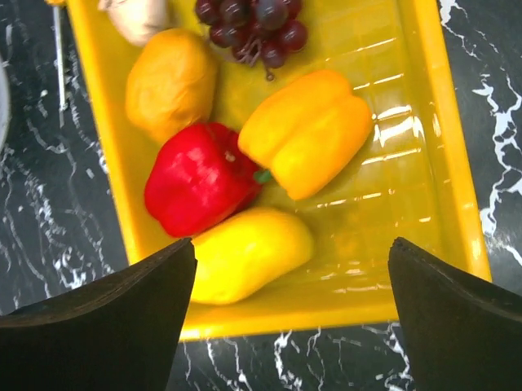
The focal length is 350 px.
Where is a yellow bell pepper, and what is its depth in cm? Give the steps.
Position in the image: (306, 130)
Opposite edges: (269, 168), (351, 87)
Size in the image = √((351 - 269)² + (168 - 87)²) = 115 px
Actual size ≈ 7.5 cm
Depth = focal length · actual size / size in the image = 350 · 7.5 / 115 = 22.8 cm
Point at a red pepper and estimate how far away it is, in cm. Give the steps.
Position in the image: (202, 186)
Opposite edges: (171, 139), (222, 219)
Size in the image = √((222 - 171)² + (219 - 139)²) = 95 px
Actual size ≈ 6.6 cm
Depth = focal length · actual size / size in the image = 350 · 6.6 / 95 = 24.3 cm
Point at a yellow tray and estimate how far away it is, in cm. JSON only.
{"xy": [402, 193], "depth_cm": 27.0}
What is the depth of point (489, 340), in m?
0.072
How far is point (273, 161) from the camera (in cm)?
22.3
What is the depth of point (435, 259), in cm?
11.6
